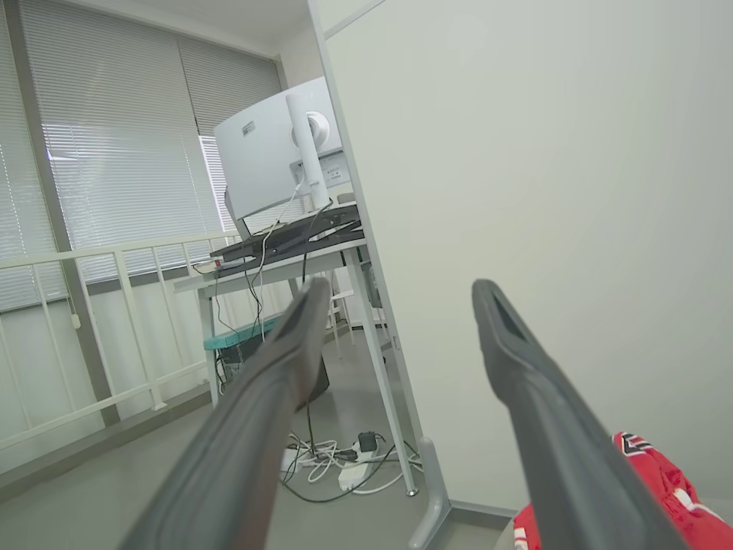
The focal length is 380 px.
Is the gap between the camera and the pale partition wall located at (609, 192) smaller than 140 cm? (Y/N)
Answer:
Y
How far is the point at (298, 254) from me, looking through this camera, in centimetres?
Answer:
116.1 cm
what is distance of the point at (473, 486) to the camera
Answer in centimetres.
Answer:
87.3 cm
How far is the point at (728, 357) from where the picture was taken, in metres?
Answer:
0.528 m
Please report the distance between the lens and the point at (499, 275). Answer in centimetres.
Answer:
72.8 cm
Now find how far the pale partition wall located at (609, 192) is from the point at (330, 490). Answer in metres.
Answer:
1.216 m
